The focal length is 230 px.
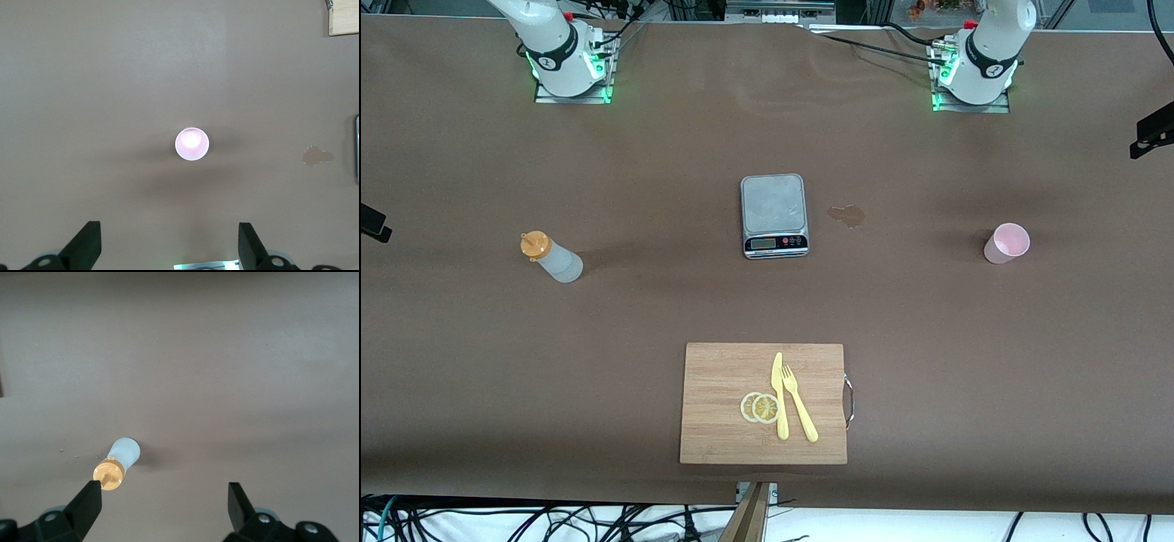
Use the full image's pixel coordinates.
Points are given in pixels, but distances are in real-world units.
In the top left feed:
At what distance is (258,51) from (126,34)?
0.321 meters

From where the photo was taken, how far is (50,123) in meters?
0.605

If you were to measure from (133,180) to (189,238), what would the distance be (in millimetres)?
239

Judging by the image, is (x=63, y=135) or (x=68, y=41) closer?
(x=68, y=41)

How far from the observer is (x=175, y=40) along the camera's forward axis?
0.562 meters

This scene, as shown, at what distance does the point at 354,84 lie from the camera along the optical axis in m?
0.580

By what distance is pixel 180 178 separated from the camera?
2.081ft

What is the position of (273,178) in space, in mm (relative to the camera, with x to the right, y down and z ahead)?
(258, 121, 633)

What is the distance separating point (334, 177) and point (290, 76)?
0.308 metres

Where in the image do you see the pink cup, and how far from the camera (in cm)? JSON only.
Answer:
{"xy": [191, 143], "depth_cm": 61.0}

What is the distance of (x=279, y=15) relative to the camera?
549 mm

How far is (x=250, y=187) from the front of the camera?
639 mm

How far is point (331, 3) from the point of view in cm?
54.2

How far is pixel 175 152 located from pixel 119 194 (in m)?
0.198

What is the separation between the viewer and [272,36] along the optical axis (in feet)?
1.834

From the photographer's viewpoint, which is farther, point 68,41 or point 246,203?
point 246,203

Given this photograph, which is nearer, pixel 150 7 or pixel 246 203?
pixel 150 7

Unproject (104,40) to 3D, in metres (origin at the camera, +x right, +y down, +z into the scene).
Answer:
(-0.177, -0.224, 0.564)
